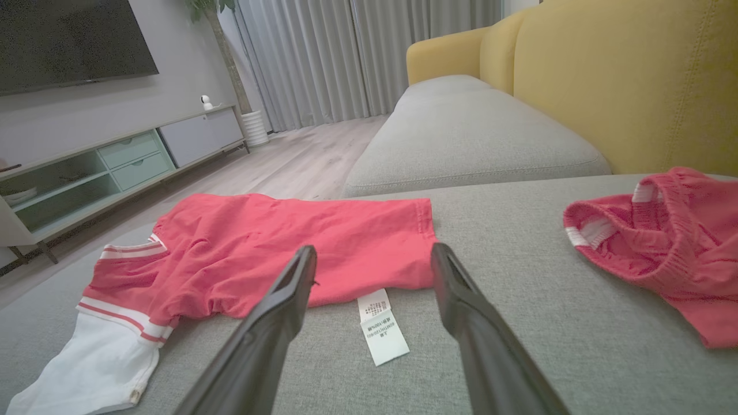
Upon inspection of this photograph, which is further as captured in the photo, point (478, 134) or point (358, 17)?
point (358, 17)

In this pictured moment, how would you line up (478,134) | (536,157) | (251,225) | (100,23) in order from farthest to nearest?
1. (100,23)
2. (478,134)
3. (536,157)
4. (251,225)

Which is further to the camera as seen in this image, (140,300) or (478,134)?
(478,134)

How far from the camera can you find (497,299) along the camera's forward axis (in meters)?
0.213

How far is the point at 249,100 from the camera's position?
11.099ft

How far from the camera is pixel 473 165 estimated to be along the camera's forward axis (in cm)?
56.7

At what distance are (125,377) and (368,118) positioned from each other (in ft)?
11.825

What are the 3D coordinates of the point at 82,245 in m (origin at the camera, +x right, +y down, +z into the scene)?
(-1.700, 0.089, 1.614)

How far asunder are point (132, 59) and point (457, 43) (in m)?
2.575

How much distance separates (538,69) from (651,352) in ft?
3.641

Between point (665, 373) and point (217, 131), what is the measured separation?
3.063 meters

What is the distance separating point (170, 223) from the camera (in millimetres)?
427

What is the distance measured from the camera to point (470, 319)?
0.249 ft

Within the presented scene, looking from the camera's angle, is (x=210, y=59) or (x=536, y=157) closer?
(x=536, y=157)

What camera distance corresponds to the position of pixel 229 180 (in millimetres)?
2214

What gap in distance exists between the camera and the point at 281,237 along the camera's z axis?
0.323m

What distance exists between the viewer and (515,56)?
128.6 centimetres

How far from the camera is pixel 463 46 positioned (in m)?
2.317

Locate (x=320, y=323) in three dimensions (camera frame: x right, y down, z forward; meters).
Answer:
(-0.039, 0.074, 0.226)

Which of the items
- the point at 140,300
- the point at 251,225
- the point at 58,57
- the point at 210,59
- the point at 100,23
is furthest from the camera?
the point at 210,59

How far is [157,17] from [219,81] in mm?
759

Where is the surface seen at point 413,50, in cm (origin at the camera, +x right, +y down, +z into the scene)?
(38.1, -158.6, 247.8)

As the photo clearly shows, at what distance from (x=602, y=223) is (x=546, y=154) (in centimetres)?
36.7
